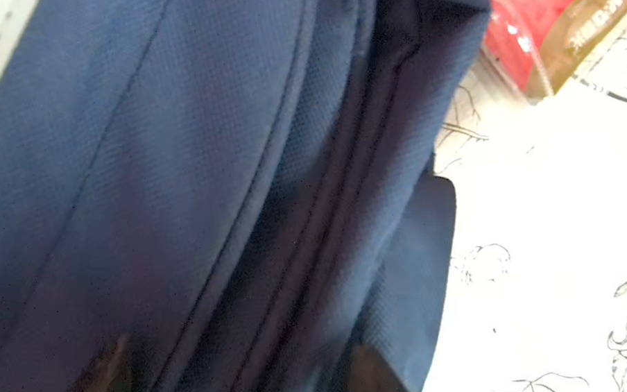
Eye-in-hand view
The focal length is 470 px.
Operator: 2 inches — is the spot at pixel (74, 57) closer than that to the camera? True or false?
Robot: False.
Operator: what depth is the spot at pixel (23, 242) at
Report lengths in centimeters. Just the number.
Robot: 8.7
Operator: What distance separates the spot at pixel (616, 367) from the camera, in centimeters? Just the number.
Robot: 24.2
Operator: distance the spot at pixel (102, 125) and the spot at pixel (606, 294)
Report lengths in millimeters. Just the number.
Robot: 224
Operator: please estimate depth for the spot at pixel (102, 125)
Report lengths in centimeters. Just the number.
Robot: 8.3
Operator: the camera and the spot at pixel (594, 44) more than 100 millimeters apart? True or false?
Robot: True.
